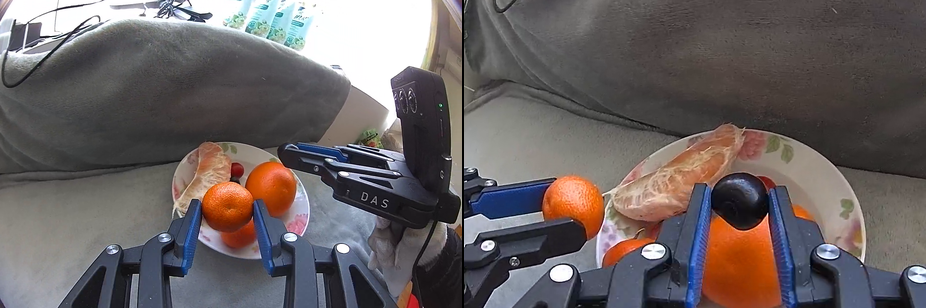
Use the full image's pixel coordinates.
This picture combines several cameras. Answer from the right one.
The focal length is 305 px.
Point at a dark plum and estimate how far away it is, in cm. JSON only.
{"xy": [739, 200], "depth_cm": 11.6}
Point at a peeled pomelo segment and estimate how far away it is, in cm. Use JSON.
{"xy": [674, 185], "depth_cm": 18.4}
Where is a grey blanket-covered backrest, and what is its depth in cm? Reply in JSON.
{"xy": [808, 27], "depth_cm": 17.7}
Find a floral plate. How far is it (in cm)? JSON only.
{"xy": [837, 194], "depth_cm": 19.7}
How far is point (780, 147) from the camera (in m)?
0.236
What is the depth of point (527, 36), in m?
0.275
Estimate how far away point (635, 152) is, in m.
0.281
